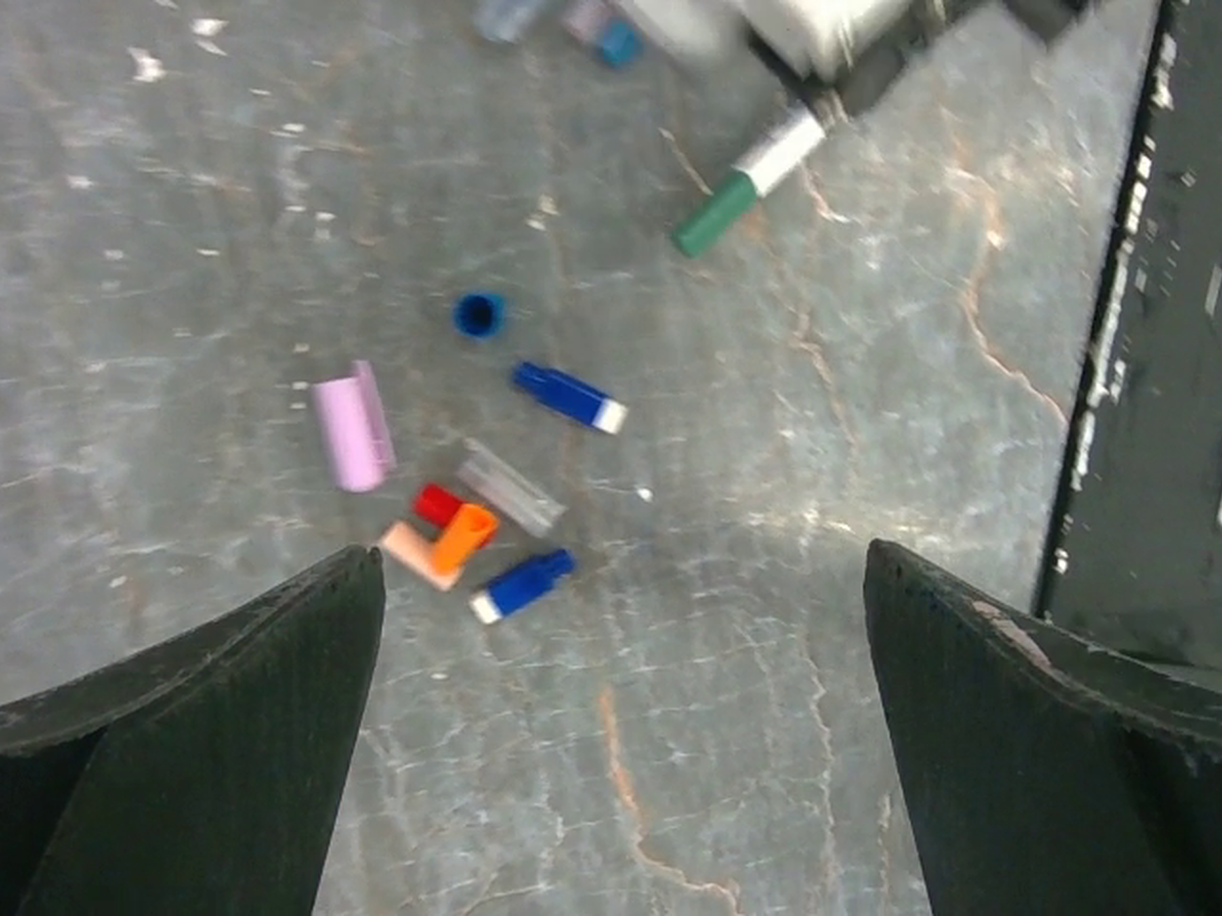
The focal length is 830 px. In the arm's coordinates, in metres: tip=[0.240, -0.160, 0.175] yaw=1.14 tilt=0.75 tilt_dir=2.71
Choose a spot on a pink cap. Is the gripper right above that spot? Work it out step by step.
Pink cap: pixel (352, 426)
Where the gripper would land: (624, 452)
Gap right in the picture ≈ -0.093 m
Gap up in the picture ≈ 0.012 m
Picture right, in the arm's axes = (cos(yaw), sin(yaw)) = (cos(1.14), sin(1.14)) = (0.418, 0.909)
Picture up, in the arm's axes = (-sin(yaw), cos(yaw)) = (-0.909, 0.418)
Move = gap right × picture right + gap up × picture up = -0.093 × (0.418, 0.909) + 0.012 × (-0.909, 0.418) = (-0.050, -0.080) m
New position = tip + move = (0.240, -0.160) + (-0.050, -0.080) = (0.190, -0.240) m
Distance to move = √((-0.050)² + (-0.080)²) = 0.094 m
Lined up (within 0.02 m)? 0.094 ≥ 0.02, so no
